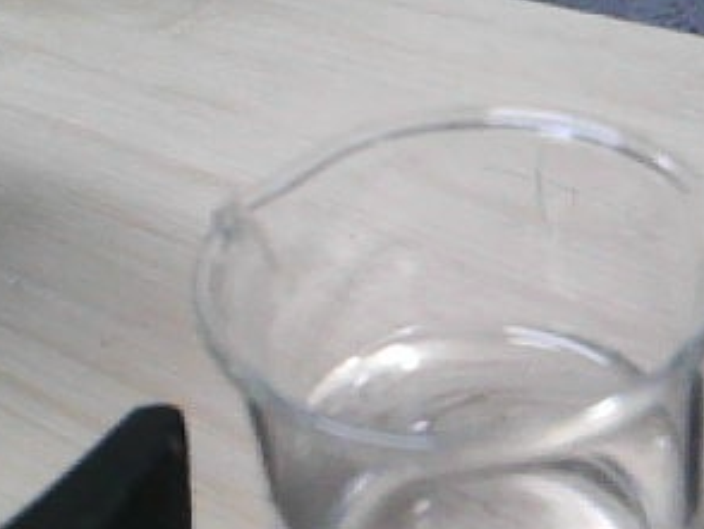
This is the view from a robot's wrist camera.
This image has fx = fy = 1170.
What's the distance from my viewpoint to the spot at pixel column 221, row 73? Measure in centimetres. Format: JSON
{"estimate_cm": 26.6}

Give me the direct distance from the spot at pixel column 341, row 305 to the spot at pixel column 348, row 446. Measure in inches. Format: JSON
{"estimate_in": 2.7}

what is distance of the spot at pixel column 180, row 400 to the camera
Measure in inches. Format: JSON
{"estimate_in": 7.1}

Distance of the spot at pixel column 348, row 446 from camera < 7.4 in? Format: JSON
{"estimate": true}

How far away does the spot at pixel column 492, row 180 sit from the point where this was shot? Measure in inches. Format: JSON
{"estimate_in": 8.6}

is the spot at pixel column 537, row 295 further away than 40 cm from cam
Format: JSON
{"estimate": false}

